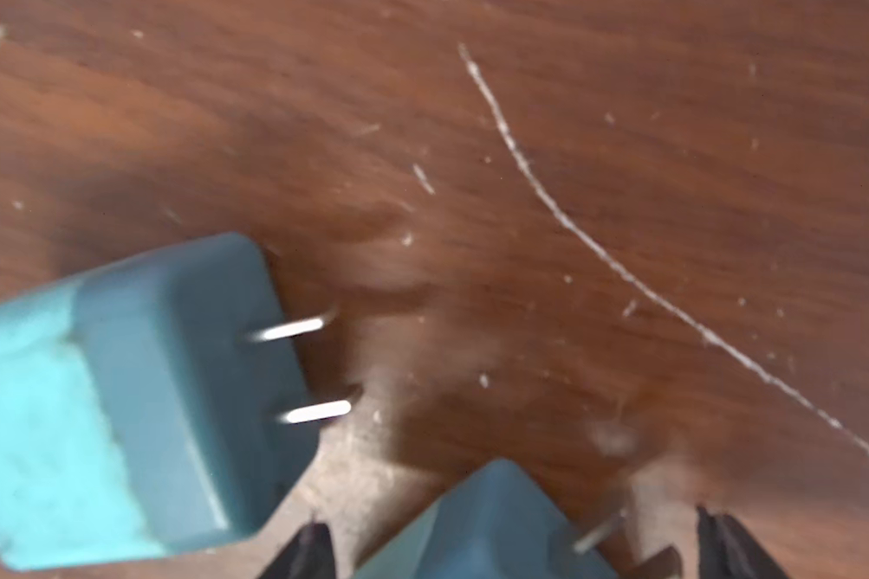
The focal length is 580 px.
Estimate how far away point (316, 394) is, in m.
0.100
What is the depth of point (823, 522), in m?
0.100
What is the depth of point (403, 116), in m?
0.090
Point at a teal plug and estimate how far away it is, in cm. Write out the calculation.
Position in the image: (117, 401)
Edges: (94, 270), (185, 551)
Apparent size = √((185 − 94)² + (551 − 270)²) = 295 px
Real size ≈ 3.7 cm
Depth = focal length × real size ÷ apparent size = 580 × 3.7 ÷ 295 = 7.3 cm
